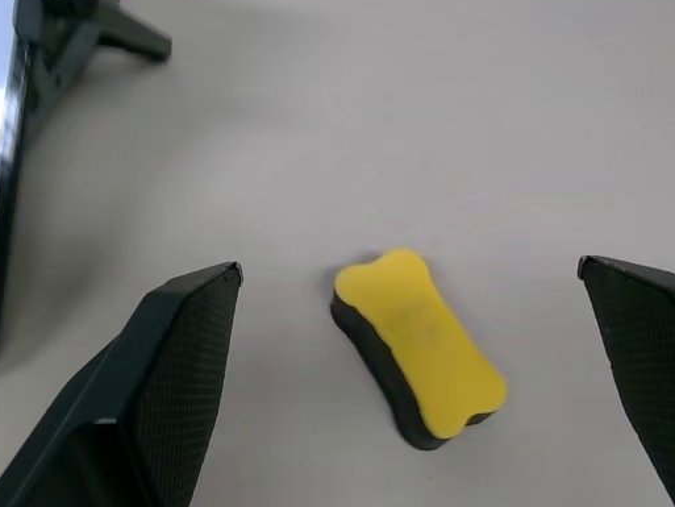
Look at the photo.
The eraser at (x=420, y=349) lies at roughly 18.4 cm from the camera.
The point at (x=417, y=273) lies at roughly 20.2 cm from the camera.
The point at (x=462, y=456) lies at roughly 17.9 cm from the camera.
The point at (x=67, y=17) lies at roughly 16.7 cm from the camera.
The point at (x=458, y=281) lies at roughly 21.5 cm from the camera.
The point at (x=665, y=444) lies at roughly 7.4 cm from the camera.
